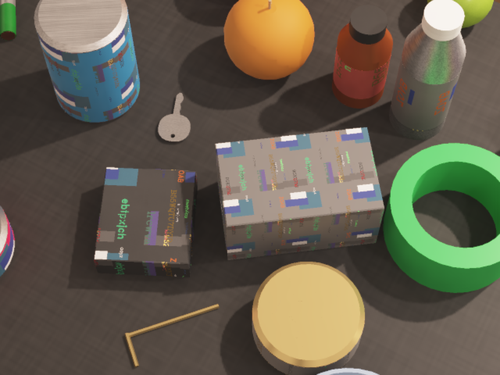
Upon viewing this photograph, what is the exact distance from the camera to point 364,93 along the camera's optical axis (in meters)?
0.866

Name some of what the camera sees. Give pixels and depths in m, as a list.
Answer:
- can (89, 56): 0.791 m

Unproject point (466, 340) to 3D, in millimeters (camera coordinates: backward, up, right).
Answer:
(-785, -118, 168)

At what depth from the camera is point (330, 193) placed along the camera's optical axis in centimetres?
77.6

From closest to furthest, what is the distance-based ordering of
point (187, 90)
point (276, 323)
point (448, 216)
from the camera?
point (276, 323)
point (448, 216)
point (187, 90)

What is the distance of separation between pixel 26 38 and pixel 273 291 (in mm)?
345

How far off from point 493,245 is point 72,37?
36.2cm

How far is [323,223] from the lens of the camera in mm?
780

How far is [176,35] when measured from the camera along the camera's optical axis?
925 mm

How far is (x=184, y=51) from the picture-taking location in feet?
3.005

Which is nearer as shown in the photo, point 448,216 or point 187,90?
point 448,216

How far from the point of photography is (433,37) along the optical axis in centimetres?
76.2

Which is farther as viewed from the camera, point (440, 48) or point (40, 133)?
point (40, 133)

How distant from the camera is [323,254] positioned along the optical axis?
0.820 meters

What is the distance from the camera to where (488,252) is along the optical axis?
2.519 feet

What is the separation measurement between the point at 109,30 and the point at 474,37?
0.342 metres

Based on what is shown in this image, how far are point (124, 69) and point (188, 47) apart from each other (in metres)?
0.102

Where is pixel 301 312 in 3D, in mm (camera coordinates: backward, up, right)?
(-759, -93, 39)
